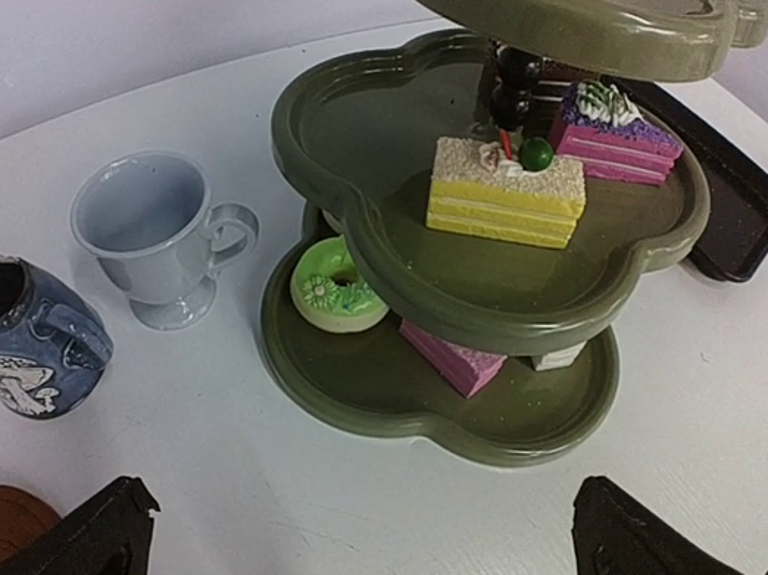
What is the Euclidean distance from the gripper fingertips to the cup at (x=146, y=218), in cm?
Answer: Around 27.8 centimetres
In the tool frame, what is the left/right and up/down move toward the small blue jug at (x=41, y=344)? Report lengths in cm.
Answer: 18.6 centimetres left; 6.3 centimetres down
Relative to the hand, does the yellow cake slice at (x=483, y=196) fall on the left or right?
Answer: Right
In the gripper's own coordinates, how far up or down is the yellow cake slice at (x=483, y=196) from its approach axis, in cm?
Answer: 2.4 centimetres up
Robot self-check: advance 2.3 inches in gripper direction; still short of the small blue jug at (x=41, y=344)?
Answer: Yes
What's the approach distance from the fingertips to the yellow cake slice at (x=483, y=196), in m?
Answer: Around 0.129 metres
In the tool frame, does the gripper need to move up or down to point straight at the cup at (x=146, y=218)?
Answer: Down
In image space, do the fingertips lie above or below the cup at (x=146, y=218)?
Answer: Below
